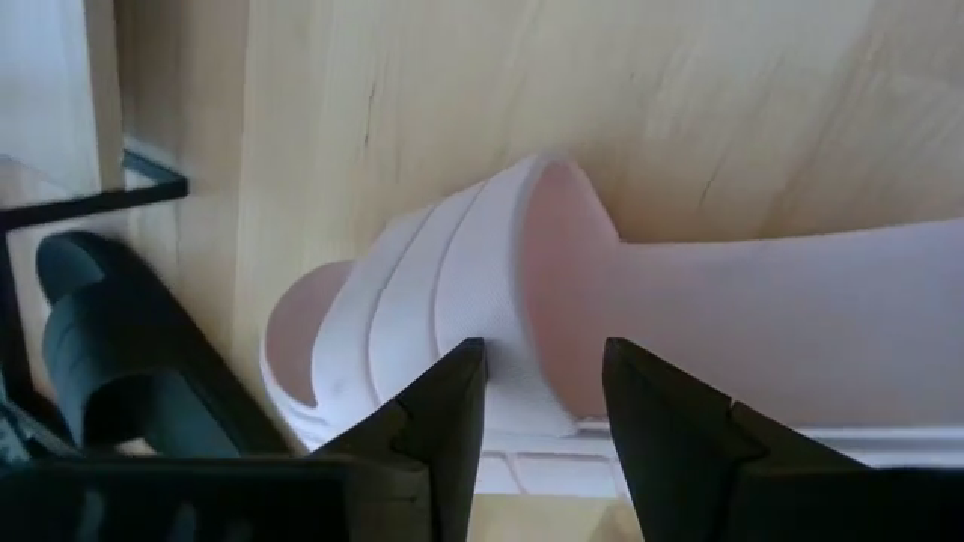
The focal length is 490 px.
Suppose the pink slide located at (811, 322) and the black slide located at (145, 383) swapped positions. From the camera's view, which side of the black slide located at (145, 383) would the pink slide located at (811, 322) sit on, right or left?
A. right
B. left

B

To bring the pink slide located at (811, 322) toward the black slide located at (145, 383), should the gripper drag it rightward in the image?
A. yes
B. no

B

